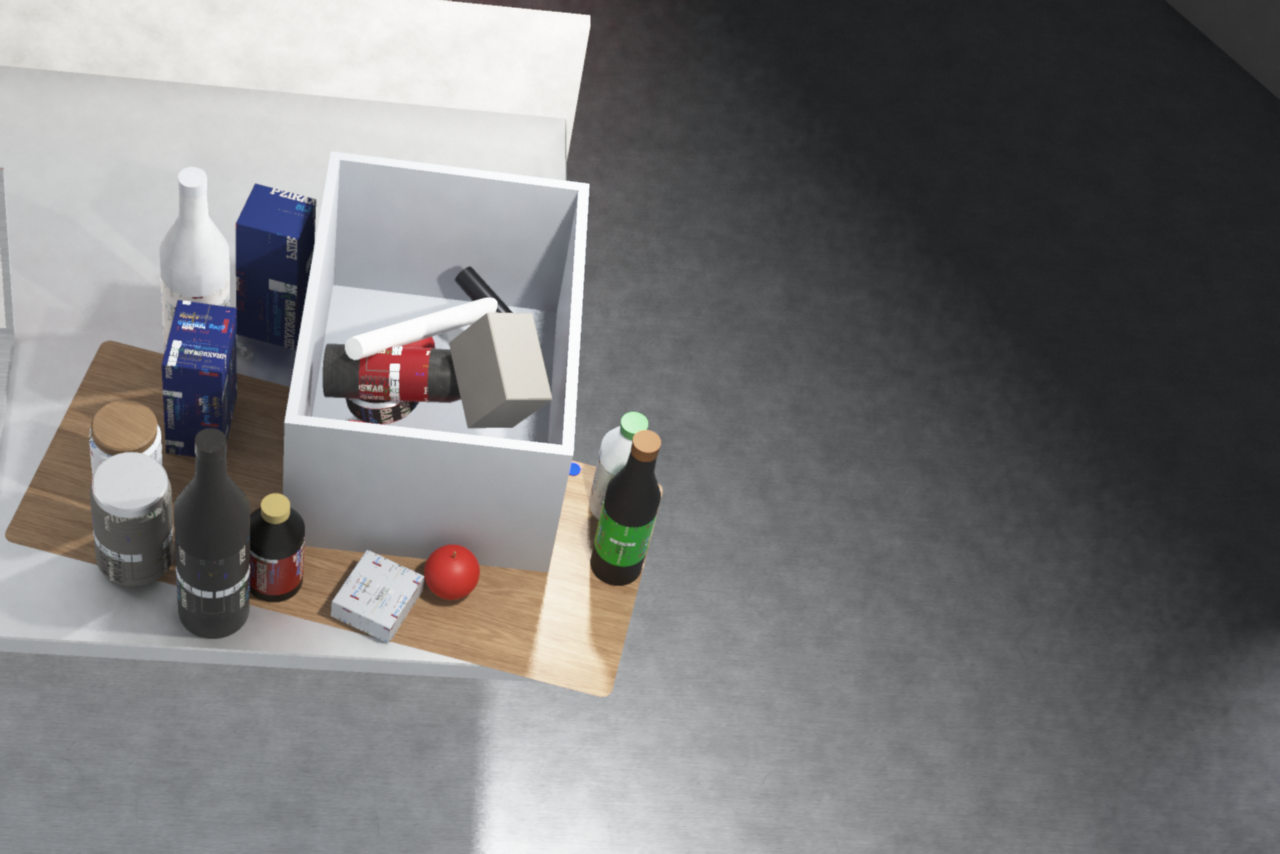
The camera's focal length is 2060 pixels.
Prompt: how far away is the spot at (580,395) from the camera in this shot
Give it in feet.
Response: 11.2 ft

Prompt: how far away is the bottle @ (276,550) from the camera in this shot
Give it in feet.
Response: 7.1 ft

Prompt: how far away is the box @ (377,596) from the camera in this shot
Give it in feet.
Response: 7.3 ft

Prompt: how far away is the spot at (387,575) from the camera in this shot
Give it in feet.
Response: 7.4 ft

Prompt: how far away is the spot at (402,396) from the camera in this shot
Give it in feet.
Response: 7.4 ft

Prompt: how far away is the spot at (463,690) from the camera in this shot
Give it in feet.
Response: 9.9 ft

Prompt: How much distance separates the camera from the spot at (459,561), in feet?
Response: 7.4 ft

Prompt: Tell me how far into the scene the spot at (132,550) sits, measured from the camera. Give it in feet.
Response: 7.1 ft

